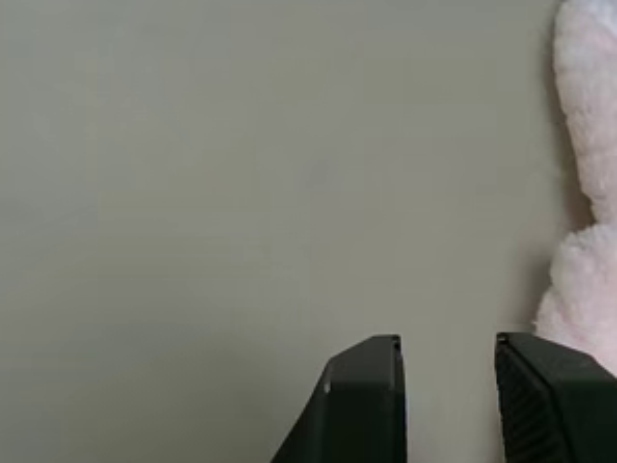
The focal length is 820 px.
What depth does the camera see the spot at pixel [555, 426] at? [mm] That's 70 millimeters.
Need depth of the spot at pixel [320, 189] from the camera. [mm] I'd say 216 millimeters.
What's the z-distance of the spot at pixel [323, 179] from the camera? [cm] About 21.9 centimeters from the camera.
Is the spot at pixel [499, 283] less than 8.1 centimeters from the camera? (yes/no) no
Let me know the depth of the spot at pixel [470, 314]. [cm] The spot at pixel [470, 314] sits about 19.1 centimeters away.
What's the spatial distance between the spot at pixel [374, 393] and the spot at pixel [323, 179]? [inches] Roughly 5.8 inches.
